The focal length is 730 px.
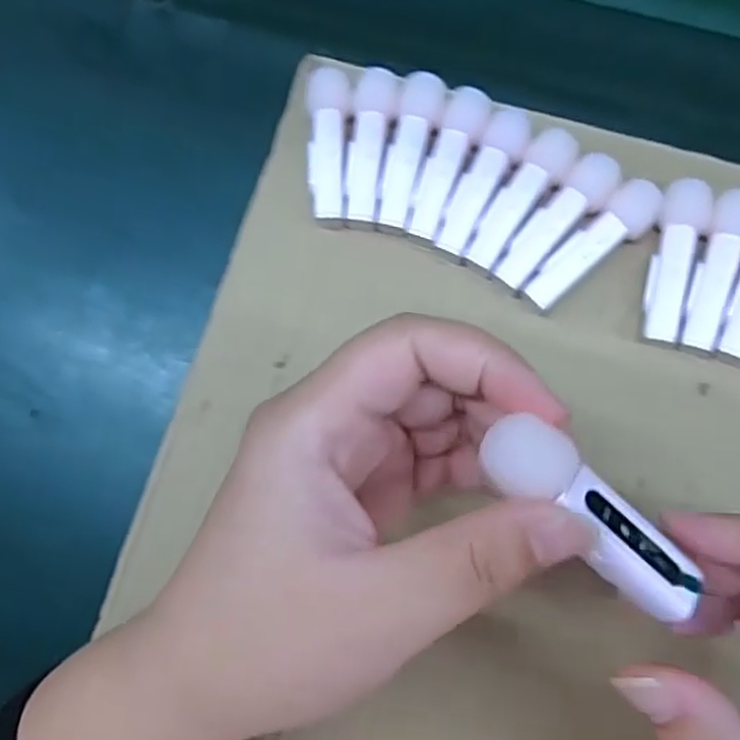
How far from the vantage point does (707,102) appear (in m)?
0.31

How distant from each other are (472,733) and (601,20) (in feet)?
0.98

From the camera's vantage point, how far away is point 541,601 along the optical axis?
0.910 feet

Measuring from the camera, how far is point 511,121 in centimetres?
29.1

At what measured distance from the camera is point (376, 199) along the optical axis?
0.960ft

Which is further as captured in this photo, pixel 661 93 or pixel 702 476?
pixel 661 93

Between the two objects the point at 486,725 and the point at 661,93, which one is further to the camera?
the point at 661,93

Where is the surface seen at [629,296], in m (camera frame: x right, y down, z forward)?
(0.104, -0.029, 0.292)

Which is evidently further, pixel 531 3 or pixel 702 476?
pixel 531 3

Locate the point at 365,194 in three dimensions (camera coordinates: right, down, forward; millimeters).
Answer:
(-2, -70, 293)

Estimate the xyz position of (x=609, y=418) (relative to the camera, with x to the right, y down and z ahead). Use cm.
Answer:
(9.5, 1.9, 29.1)

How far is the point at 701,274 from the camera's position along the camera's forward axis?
277 mm

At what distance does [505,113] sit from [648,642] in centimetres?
21.3

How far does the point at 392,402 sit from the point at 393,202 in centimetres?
13.4

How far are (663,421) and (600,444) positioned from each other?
25 millimetres

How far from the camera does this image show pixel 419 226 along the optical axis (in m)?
0.29

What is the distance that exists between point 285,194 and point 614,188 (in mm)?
132

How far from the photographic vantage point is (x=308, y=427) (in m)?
0.17

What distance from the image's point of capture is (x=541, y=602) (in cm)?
27.7

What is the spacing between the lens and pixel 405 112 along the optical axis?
0.29 metres

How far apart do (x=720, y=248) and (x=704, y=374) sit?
48 mm
